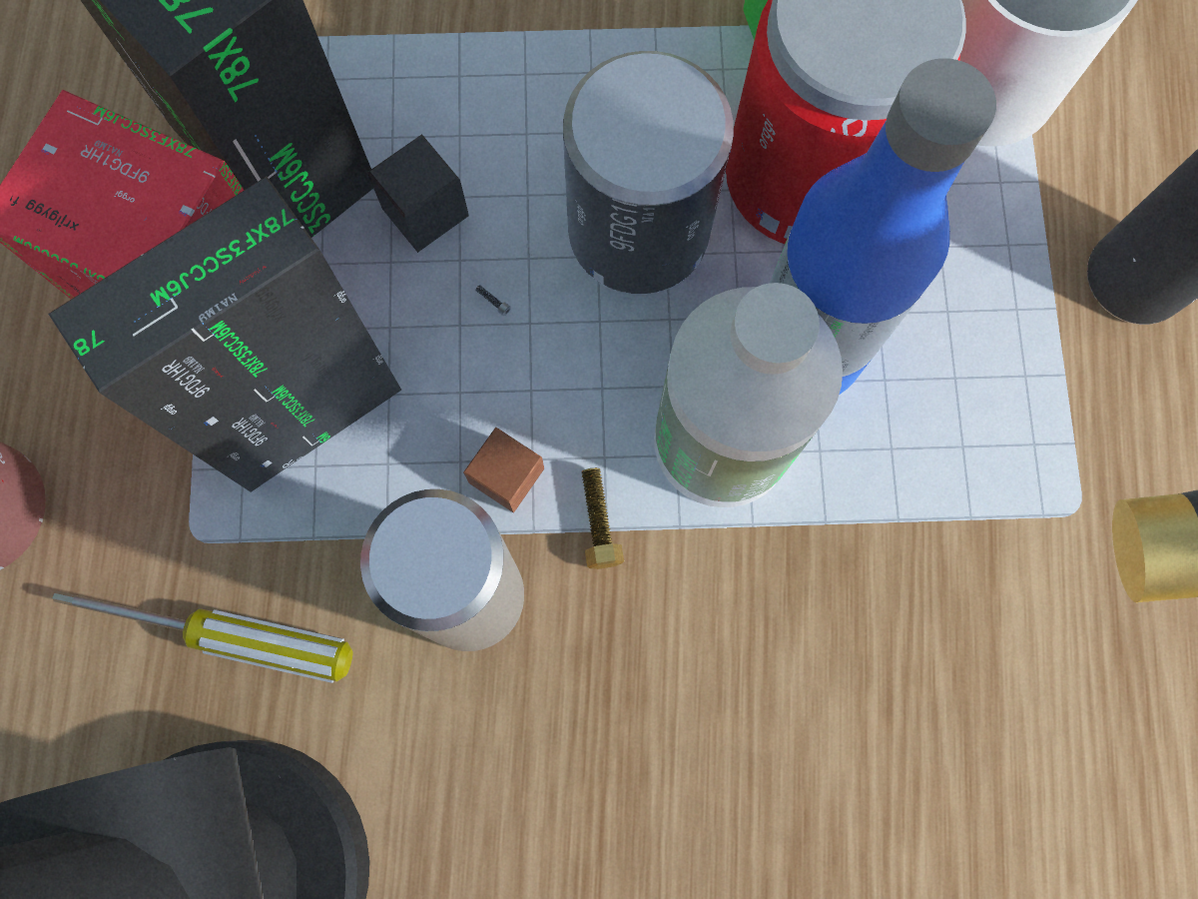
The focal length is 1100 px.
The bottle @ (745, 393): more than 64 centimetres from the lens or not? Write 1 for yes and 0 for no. 0
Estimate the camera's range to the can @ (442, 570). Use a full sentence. The estimated depth of the can @ (442, 570) from the camera is 40.3 centimetres.
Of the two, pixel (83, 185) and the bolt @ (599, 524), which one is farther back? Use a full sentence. Out of pixel (83, 185) and the bolt @ (599, 524), the one further from the camera is the bolt @ (599, 524).
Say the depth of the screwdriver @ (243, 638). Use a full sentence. Relative to the camera, the screwdriver @ (243, 638) sits at a depth of 51.0 centimetres.
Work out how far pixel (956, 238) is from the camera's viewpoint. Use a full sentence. The distance between the lens and pixel (956, 238) is 58.0 centimetres.
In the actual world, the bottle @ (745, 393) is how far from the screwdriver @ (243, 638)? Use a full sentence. The distance from the bottle @ (745, 393) to the screwdriver @ (243, 638) is 26.4 centimetres.
